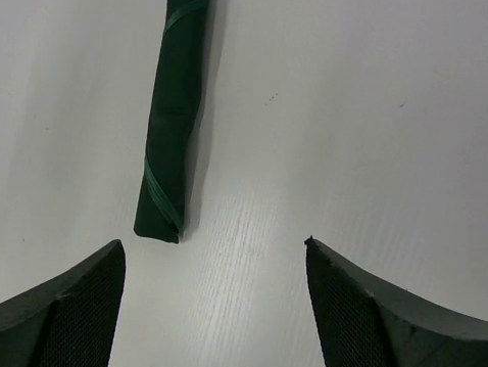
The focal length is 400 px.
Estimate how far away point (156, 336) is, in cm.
39.0
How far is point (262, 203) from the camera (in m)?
0.345
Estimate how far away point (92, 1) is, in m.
0.453
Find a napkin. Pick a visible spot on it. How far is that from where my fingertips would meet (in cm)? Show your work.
Where the fingertips would meet: at (213, 251), depth ~ 14.9 cm
Napkin: at (172, 102), depth ~ 35.8 cm
Forward = object depth - fingertip depth = 35.8 - 14.9 = 20.9 cm
Right of the fingertips ~ -4.0 cm
Down from the fingertips ~ -10.3 cm
Distance = sqrt(forward**2 + right**2 + down**2) = sqrt(20.9**2 + (-4.0)**2 + (-10.3)**2) = 23.6 cm
